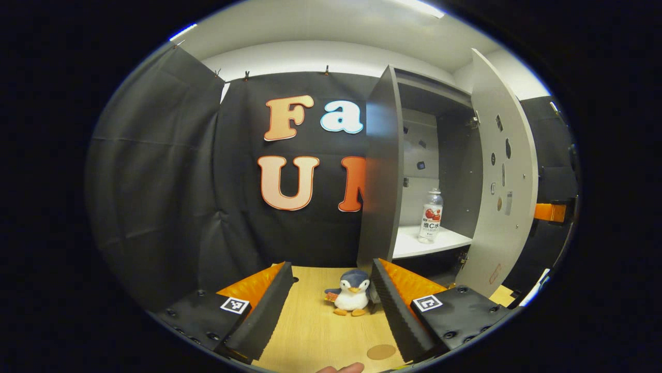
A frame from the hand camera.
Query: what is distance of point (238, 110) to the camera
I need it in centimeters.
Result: I'd estimate 84.4 cm.
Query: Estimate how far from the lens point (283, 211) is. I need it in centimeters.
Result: It's about 89.4 cm away.
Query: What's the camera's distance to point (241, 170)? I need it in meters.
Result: The depth is 0.882 m.
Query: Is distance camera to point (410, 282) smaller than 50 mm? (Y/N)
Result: N.
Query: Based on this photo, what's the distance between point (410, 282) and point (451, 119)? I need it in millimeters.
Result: 850 mm or so.
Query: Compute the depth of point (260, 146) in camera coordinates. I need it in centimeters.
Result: Looks like 88.4 cm.
